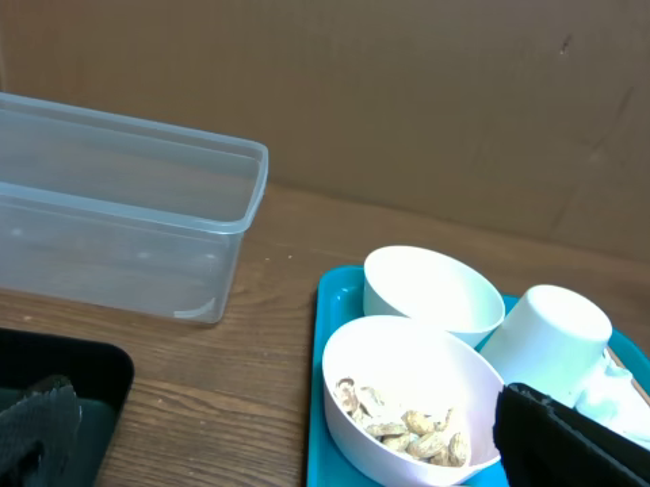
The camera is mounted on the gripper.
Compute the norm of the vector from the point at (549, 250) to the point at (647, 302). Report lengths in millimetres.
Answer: about 122 millimetres
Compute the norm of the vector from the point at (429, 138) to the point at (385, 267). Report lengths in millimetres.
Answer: about 250 millimetres
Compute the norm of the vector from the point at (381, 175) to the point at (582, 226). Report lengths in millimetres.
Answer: about 297 millimetres
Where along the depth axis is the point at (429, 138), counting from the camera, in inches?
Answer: about 23.0 inches
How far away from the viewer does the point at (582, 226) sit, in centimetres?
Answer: about 64.8 centimetres
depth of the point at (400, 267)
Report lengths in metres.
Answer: about 0.418 metres
